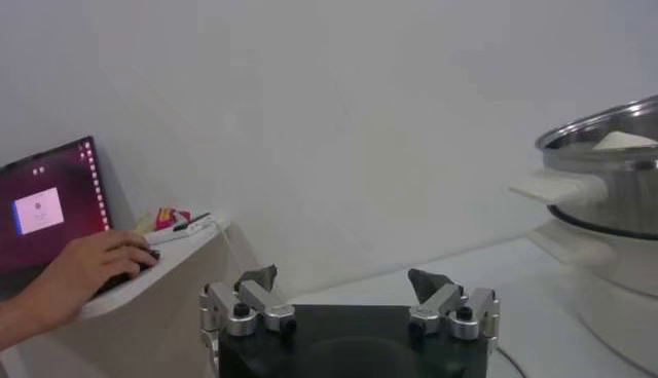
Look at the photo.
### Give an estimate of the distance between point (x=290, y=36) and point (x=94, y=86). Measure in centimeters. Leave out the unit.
41.3

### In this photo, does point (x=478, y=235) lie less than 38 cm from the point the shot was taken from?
no

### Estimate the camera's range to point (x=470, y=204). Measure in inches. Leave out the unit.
25.5

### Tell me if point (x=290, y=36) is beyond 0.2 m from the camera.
yes

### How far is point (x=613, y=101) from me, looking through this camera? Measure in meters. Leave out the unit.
0.582

